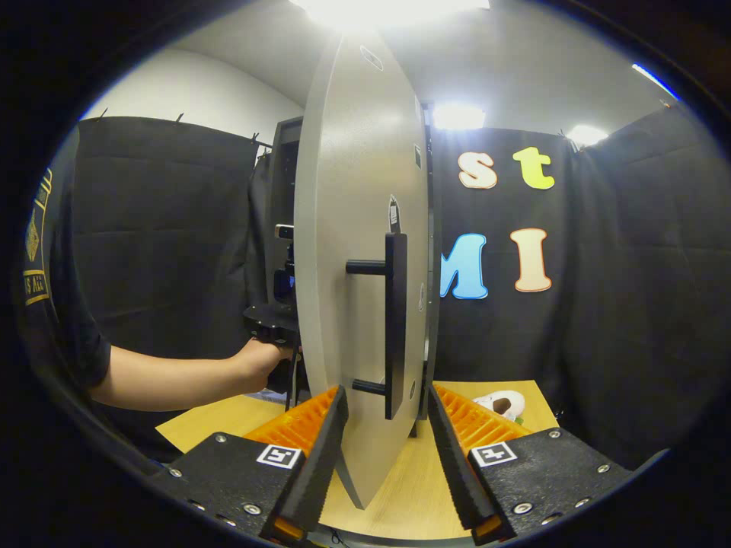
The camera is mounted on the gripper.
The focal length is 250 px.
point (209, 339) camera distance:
782 millimeters
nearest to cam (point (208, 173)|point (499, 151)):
point (208, 173)
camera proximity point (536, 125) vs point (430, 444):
point (430, 444)
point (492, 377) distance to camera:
859 millimeters
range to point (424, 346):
450 millimeters
